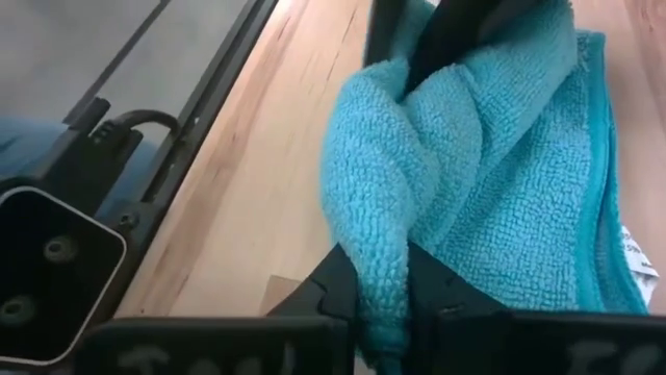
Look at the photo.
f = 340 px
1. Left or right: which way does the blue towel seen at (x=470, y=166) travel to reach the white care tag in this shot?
Right
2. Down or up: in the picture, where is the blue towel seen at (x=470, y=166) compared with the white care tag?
Up
